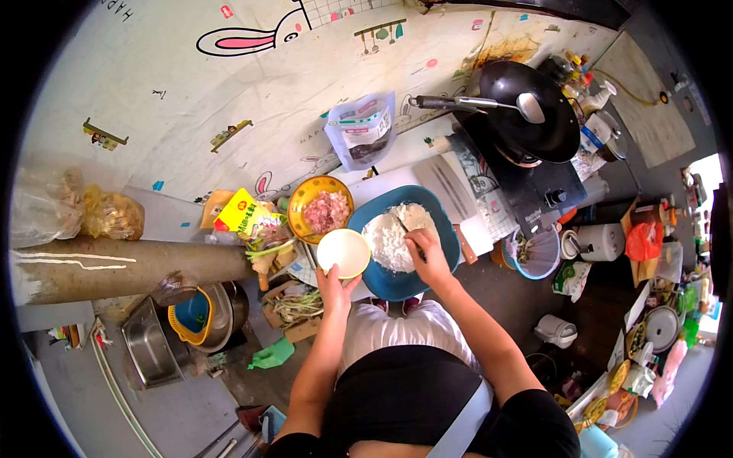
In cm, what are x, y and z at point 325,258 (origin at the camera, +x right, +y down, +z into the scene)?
(-9.3, 3.4, 48.8)

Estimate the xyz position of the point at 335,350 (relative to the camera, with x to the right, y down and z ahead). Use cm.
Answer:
(-6.4, 20.4, 40.8)

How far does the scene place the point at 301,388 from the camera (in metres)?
0.336

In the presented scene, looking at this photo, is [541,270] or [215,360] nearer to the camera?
[541,270]

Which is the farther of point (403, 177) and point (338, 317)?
point (403, 177)

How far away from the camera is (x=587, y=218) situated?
99.5 cm

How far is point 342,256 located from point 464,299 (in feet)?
0.873

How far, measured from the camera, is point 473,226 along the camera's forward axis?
62.4 centimetres

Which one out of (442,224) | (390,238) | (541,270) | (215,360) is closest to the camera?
(442,224)

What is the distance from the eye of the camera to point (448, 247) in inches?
22.37

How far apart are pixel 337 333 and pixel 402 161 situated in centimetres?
50.5

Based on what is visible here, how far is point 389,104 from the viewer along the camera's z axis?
462 mm

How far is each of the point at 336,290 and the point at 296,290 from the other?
80.4 cm

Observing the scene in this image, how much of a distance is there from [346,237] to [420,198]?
0.229 m

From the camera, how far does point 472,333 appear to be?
37.7 centimetres

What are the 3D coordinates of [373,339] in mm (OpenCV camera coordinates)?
(7, 188, 426)

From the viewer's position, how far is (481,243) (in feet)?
2.040

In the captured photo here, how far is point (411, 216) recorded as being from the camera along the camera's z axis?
625 millimetres

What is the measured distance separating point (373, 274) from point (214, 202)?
462 millimetres

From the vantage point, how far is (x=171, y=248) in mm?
347

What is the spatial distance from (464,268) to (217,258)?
1259mm

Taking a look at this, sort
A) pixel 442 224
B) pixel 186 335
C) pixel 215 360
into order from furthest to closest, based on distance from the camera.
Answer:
pixel 215 360 > pixel 186 335 > pixel 442 224

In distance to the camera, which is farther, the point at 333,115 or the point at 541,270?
the point at 541,270
